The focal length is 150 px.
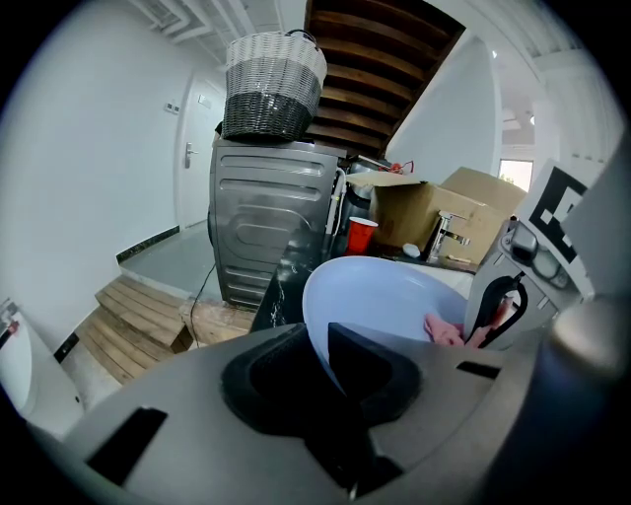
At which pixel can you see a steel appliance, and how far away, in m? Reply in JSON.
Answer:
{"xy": [261, 222], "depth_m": 0.588}

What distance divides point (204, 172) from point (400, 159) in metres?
2.841

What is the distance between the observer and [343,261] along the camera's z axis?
8.89 inches

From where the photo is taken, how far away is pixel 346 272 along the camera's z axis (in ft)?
0.730

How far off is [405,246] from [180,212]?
2396 mm

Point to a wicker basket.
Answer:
(274, 87)

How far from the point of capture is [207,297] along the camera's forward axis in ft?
2.621

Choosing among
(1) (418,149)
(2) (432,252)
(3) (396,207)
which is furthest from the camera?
(1) (418,149)

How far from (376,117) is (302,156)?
191.8 centimetres

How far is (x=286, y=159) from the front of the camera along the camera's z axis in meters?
0.493

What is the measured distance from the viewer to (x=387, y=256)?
1.261 ft

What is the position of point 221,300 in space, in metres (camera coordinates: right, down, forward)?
(-0.581, 0.301, 0.803)

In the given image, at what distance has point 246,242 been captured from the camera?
62.3 cm

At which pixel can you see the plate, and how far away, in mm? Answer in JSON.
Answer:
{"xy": [380, 302], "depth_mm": 206}

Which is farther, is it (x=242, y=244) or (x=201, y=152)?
(x=201, y=152)

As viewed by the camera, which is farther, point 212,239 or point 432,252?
point 212,239

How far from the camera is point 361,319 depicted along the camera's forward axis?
0.172 meters

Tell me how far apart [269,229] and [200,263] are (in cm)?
97.1

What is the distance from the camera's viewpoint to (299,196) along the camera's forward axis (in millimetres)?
552

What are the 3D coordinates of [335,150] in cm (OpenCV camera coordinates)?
(7.3, -37.1, 48.2)
